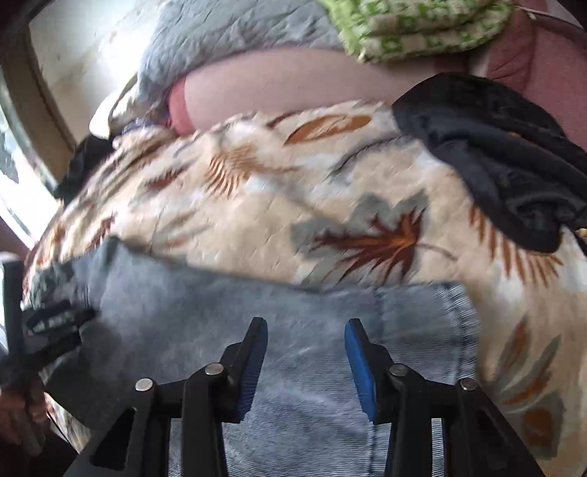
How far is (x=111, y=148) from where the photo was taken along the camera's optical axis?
2.113ft

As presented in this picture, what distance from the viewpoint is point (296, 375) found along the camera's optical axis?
5.56 inches

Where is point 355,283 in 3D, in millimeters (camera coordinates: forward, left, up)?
(185, -49, -36)

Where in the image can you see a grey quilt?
(240, 34)

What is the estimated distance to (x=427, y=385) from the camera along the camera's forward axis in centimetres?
5.8

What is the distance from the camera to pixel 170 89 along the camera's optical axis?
544 millimetres

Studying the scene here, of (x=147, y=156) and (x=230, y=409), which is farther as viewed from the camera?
(x=147, y=156)

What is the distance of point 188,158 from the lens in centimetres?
44.1

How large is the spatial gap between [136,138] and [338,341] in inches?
30.51

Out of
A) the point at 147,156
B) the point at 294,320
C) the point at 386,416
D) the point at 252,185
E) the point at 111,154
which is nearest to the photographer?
the point at 386,416

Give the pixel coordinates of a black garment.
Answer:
(515,171)

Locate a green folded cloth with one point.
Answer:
(417,18)

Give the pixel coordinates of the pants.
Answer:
(338,337)

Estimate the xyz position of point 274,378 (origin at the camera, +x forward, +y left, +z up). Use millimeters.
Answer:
(141, 14, -92)

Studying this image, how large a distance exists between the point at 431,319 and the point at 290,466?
0.132 m

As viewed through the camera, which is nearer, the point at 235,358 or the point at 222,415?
the point at 222,415

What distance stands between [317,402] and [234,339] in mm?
77

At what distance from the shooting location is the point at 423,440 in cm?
3.8

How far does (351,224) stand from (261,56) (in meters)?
0.499

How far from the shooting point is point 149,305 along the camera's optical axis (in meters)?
0.205

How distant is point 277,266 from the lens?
0.716ft
